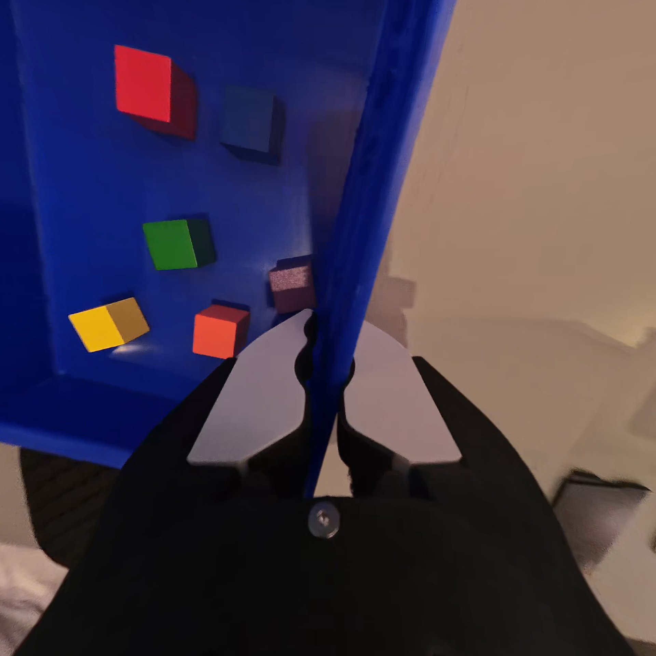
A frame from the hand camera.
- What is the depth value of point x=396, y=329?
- It's 18.8 centimeters away.
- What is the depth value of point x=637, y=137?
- It's 14.7 centimeters away.
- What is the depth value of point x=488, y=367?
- It's 19.3 centimeters away.
